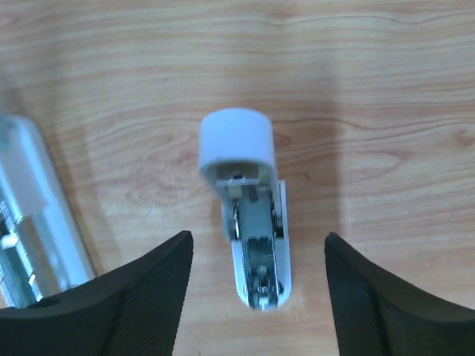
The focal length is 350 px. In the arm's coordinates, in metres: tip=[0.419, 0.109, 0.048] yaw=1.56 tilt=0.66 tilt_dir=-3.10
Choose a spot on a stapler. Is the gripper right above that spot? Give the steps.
Stapler: at (44, 219)
Spot straight below the gripper: (259, 234)
Error right in the image ≈ -0.097 m
Error up in the image ≈ 0.005 m
Image right, in the arm's axes = (cos(yaw), sin(yaw)) = (cos(1.56), sin(1.56)) = (0.011, 1.000)
Image up, in the arm's axes = (-sin(yaw), cos(yaw)) = (-1.000, 0.011)
Move = error right · image right + error up · image up = -0.097 · (0.011, 1.000) + 0.005 · (-1.000, 0.011) = (-0.006, -0.097) m
Target = tip + move = (0.419, 0.109) + (-0.006, -0.097) = (0.413, 0.012) m
Length of the move = √((-0.006)² + (-0.097)²) = 0.097 m
Lined up (within 0.02 m)? 0.097 ≥ 0.02, so no
